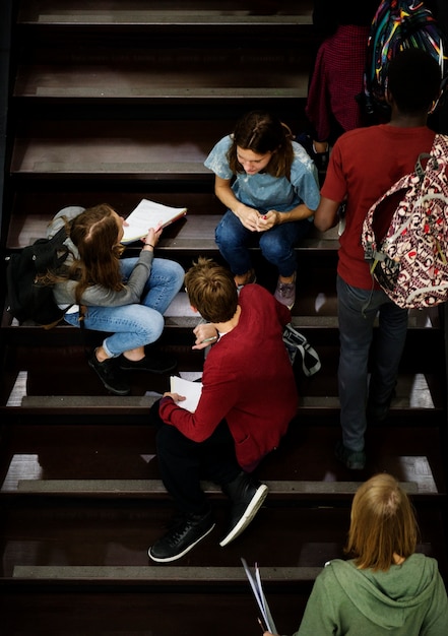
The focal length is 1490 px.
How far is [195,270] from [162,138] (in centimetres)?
222

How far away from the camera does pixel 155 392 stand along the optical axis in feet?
21.9

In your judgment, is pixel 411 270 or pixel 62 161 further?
pixel 62 161

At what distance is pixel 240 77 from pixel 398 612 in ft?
12.4

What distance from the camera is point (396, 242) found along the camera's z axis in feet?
15.2

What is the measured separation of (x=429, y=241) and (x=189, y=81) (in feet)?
9.76

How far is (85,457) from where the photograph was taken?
6660 mm

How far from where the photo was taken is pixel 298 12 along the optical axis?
287 inches

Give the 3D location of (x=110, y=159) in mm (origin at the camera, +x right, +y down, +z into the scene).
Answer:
(-546, -762, 7145)

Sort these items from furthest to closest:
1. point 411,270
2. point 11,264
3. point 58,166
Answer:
point 58,166 → point 11,264 → point 411,270

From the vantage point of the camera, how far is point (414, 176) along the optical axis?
4441 millimetres

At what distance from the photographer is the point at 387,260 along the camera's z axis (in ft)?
15.4

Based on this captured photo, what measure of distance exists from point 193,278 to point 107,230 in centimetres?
52

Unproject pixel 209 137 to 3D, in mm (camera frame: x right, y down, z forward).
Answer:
(-69, -879, 7266)

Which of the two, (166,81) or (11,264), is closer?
(11,264)

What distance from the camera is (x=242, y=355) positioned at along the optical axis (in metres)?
5.26

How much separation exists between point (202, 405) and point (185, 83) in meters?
2.41

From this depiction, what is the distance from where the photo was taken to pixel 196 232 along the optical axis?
698 cm

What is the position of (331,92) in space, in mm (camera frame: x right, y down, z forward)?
(445, -930, 6156)

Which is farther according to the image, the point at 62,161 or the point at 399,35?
the point at 62,161

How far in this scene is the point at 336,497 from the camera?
6.37 metres

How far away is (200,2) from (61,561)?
2.90 metres

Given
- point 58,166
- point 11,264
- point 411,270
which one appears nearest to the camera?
point 411,270
